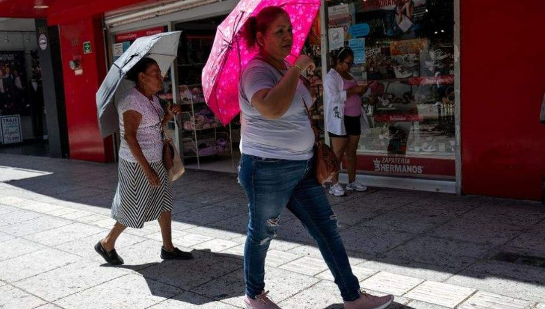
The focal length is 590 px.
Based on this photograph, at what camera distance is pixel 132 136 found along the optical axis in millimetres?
4610

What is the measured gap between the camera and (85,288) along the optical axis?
4422 millimetres

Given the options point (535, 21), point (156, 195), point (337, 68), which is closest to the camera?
point (156, 195)

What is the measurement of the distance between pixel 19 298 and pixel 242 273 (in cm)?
165

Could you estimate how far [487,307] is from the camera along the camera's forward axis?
3612 mm

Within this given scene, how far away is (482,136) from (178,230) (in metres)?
3.39

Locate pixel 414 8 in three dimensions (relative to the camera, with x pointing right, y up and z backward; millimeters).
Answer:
(1697, 1742, -7099)

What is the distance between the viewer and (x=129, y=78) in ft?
15.5

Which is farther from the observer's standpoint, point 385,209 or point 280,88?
point 385,209

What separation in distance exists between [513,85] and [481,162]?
889mm

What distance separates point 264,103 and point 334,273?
1.13 metres

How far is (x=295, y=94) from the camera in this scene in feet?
10.6

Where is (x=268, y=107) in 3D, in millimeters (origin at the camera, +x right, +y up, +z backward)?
(-21, 248, -3102)

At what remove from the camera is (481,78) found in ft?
20.8

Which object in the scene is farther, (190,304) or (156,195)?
(156,195)

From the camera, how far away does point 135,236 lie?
5.87 meters

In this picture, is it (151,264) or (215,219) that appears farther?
(215,219)

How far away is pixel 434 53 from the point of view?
23.1 ft

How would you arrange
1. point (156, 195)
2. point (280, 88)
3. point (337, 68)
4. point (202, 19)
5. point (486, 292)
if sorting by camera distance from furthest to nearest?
1. point (202, 19)
2. point (337, 68)
3. point (156, 195)
4. point (486, 292)
5. point (280, 88)

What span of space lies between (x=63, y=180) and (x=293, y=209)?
24.2 ft

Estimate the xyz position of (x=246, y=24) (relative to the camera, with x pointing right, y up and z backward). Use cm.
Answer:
(-15, 74, -335)

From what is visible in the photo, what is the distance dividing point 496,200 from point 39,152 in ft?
38.1

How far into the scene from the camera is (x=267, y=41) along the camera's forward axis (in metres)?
3.29
